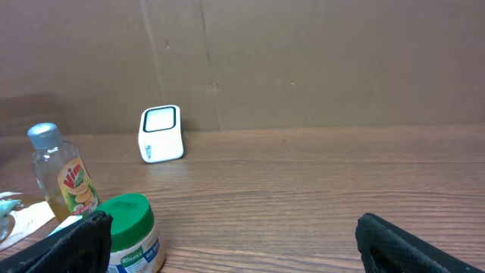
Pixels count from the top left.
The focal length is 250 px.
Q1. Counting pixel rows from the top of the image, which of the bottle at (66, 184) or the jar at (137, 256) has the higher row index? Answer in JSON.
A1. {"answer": "the jar"}

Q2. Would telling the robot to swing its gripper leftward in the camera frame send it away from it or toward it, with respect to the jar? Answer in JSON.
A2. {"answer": "toward it"}

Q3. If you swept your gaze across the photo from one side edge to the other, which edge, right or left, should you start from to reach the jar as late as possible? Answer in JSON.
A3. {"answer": "right"}

